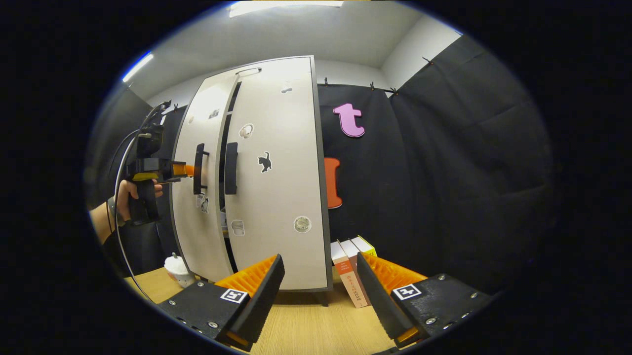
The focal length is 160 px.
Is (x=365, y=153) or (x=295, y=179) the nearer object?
(x=295, y=179)

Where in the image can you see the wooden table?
(305,330)

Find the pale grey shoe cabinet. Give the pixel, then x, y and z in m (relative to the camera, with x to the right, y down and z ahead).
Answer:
(277, 162), at (-0.099, -0.054, 0.385)

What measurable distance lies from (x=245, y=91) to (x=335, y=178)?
68.6 cm

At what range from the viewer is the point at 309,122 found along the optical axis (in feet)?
1.37

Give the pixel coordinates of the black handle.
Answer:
[199, 167]

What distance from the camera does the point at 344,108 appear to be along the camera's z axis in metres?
0.96

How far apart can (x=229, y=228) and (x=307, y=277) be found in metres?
0.25

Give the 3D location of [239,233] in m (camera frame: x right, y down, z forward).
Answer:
(-0.197, 0.150, 0.347)

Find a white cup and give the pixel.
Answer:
(177,268)

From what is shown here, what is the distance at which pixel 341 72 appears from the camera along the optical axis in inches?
63.86

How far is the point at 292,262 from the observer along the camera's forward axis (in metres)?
0.35

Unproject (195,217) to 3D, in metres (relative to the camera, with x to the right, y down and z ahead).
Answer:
(-0.320, 0.107, 0.316)

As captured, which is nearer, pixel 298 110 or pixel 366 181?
pixel 298 110

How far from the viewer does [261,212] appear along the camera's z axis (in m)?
0.36

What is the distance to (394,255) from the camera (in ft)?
2.59

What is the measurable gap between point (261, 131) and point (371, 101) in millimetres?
1008

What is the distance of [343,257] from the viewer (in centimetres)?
35.9

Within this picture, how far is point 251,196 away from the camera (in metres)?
0.36

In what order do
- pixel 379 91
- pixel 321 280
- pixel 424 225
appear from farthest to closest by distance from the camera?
pixel 379 91 → pixel 424 225 → pixel 321 280

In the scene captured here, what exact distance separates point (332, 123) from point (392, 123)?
44.1 centimetres
